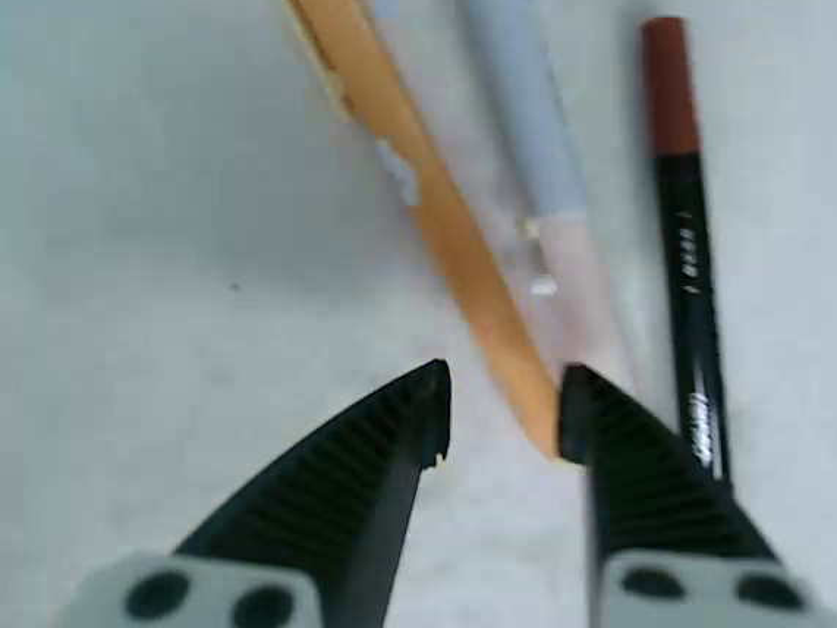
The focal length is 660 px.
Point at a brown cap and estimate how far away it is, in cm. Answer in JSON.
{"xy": [672, 125], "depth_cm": 14.0}
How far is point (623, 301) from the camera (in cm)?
15.7
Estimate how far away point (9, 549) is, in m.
0.148
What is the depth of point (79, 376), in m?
0.142
